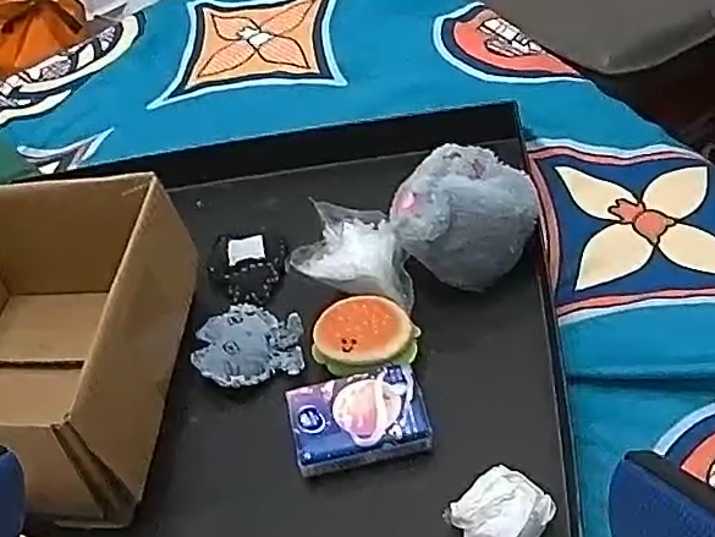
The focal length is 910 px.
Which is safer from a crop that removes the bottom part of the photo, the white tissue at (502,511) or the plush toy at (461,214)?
the plush toy
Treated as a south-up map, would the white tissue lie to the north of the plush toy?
yes
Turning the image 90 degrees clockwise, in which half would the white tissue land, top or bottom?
bottom
